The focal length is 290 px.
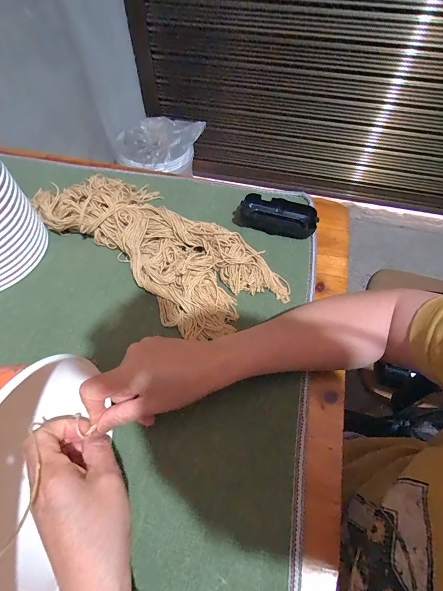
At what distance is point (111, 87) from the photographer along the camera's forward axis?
1.144m

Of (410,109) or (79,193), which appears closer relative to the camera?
(410,109)

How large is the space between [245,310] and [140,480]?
21.0 cm

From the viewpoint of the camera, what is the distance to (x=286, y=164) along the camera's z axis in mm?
1496

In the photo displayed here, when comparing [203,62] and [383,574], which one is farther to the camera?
[203,62]

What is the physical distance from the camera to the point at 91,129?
1083 millimetres

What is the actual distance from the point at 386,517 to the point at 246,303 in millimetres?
241

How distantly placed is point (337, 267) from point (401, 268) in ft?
3.732

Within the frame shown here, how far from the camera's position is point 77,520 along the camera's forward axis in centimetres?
19.3

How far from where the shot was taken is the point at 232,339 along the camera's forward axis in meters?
0.294

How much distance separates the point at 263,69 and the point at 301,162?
43.2 centimetres

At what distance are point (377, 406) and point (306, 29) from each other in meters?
1.272

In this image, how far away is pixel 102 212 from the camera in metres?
0.405

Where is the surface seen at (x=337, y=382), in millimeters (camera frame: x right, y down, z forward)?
(130, 97, 323)

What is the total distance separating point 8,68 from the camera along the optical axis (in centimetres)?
77.0

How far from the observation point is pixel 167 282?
37.4 centimetres

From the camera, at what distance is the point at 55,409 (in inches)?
11.21

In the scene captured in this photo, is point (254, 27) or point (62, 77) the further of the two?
point (254, 27)

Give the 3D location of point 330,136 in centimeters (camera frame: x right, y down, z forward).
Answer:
(49.8, -72.4, 133.3)

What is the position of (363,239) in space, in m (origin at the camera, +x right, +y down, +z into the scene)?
(0.690, -0.270, 1.409)

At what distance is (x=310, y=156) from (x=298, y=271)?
1.265 meters

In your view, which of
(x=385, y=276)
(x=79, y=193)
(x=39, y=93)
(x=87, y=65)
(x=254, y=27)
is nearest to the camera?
(x=79, y=193)

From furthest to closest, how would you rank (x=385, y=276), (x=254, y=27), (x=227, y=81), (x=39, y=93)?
(x=227, y=81)
(x=254, y=27)
(x=39, y=93)
(x=385, y=276)
